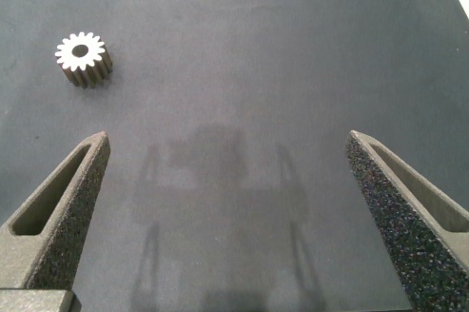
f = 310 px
Q1. How much jaw opening does the small silver toothed gear seen at (82,54) require?
A1. 1.6 inches

Q2. Depth estimate for the small silver toothed gear seen at (82,54), please.
A2. 10.7 inches

